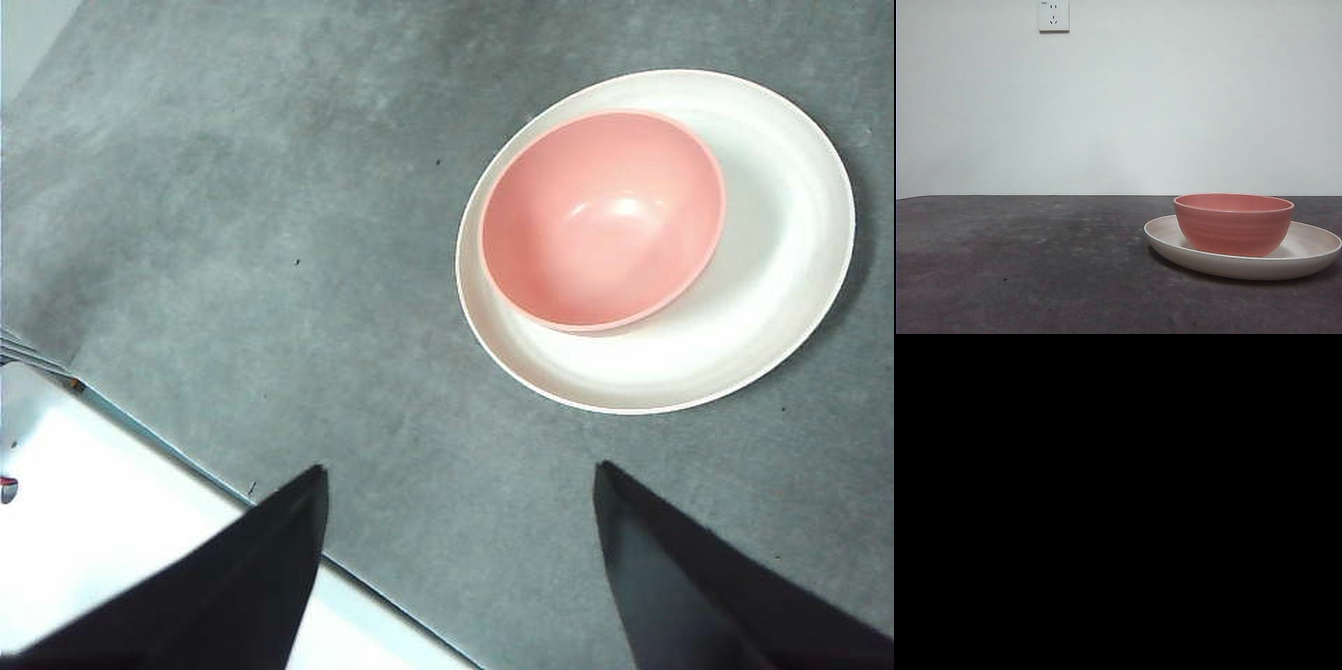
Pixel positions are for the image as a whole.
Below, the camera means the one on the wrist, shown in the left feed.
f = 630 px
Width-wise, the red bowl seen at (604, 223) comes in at 4.6in.
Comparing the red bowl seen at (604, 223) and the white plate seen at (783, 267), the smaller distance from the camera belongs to the white plate.
